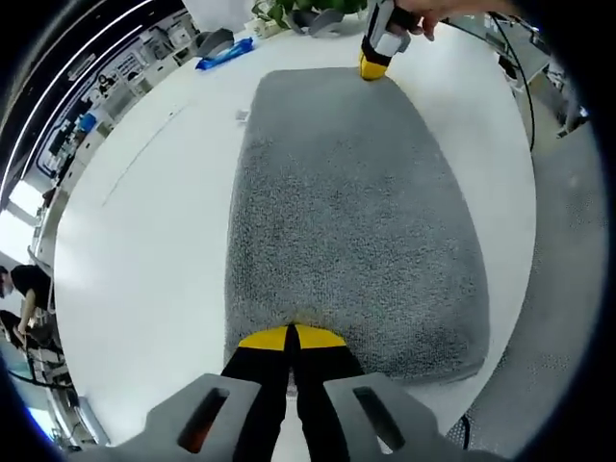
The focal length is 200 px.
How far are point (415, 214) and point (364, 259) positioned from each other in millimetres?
51

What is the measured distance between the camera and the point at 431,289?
0.106 m

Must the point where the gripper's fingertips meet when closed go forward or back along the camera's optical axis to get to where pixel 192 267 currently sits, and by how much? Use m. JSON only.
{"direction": "forward", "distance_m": 0.033}

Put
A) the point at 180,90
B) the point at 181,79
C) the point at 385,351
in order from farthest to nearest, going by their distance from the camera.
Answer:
1. the point at 181,79
2. the point at 180,90
3. the point at 385,351

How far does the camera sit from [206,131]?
0.756 ft

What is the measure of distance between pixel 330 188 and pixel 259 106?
0.139 metres

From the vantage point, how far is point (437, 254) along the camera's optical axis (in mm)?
114

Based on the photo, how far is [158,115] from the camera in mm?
333

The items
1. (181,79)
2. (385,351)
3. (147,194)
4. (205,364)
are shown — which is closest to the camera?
(385,351)

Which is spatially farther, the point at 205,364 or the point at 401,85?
the point at 401,85

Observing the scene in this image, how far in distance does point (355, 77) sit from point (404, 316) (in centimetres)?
26.1

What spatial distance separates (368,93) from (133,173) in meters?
0.377

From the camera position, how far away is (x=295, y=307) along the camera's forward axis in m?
0.113

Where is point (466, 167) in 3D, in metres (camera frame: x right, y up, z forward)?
(0.155, 0.062, 0.136)

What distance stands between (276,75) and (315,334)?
0.304 m

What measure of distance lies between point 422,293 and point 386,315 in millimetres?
27

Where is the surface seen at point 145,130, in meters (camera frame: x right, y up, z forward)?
(-0.354, 0.238, 0.321)

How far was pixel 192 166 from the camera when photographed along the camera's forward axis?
0.679 feet

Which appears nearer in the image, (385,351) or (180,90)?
(385,351)

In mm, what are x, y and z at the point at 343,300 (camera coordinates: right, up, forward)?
(25, -38, 112)

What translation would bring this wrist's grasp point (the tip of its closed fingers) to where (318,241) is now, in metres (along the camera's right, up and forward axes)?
(0.013, 0.046, 0.002)

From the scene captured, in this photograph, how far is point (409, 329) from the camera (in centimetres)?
9.8

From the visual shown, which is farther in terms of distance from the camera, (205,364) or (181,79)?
(181,79)

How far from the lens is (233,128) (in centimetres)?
21.6

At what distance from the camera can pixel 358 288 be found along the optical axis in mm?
114

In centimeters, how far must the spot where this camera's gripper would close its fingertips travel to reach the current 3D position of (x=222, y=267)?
6.8

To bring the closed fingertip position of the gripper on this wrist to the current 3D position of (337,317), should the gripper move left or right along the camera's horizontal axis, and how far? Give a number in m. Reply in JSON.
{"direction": "right", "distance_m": 0.024}
